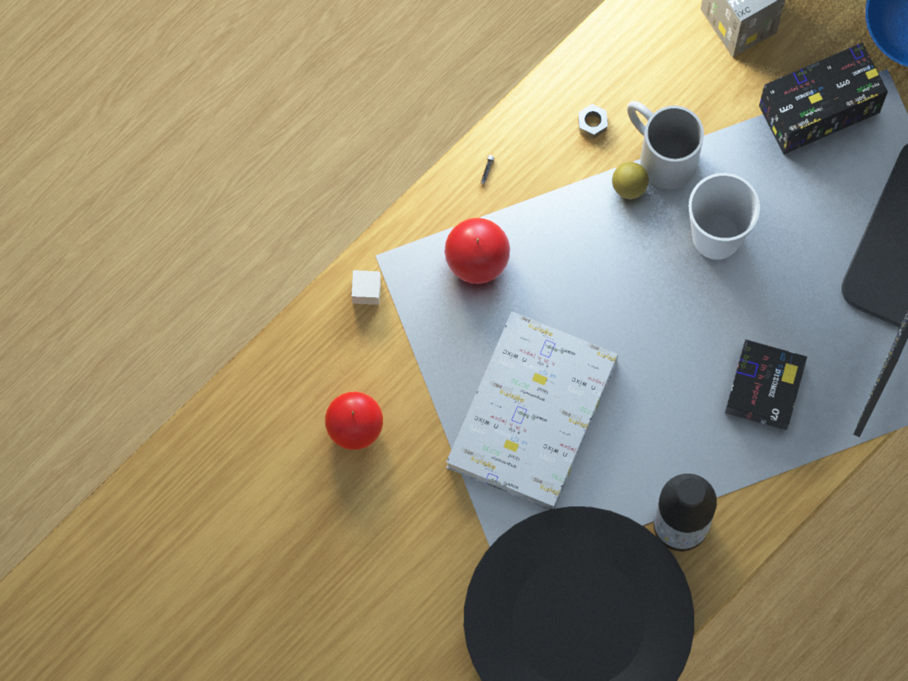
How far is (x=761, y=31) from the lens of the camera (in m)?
3.784

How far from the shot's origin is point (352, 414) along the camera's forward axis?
3.639 metres

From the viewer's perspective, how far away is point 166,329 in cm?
453.1

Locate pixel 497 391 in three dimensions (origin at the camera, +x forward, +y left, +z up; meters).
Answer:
(3.681, -0.050, -0.058)

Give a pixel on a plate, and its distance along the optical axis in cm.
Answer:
[578, 602], 364.0 cm

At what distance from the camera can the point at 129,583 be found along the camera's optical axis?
11.980 ft

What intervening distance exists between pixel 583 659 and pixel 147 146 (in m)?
1.298

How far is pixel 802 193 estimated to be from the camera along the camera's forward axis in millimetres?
3772

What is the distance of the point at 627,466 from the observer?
3686 millimetres

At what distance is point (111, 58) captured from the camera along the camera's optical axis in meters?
4.638

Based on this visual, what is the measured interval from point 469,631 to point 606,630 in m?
0.153

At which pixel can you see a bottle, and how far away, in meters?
[684, 512], 3.528 meters

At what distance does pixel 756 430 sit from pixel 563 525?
24.8cm

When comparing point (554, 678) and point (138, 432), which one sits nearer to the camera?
point (554, 678)

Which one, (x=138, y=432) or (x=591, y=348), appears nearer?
(x=591, y=348)

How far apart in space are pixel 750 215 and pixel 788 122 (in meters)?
0.121

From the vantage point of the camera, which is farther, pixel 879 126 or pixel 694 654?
pixel 694 654

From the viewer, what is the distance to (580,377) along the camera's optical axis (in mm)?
3685

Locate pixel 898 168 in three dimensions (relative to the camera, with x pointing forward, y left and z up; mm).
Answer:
(3770, -514, 198)
